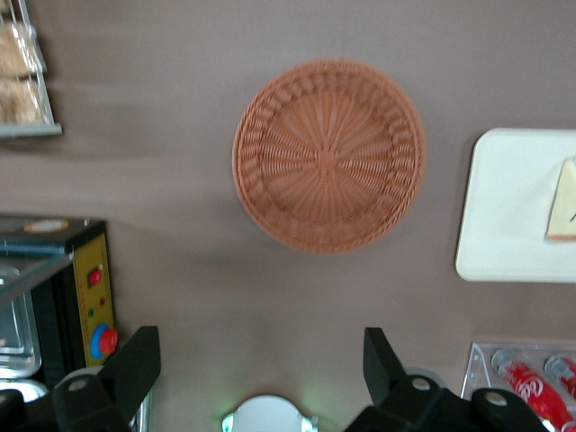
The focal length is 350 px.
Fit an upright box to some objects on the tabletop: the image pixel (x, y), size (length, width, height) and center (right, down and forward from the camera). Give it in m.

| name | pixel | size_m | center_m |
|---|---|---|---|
| round wicker basket | [328, 156] | [0.283, 0.283, 0.059] | [0.063, -0.088, 0.556] |

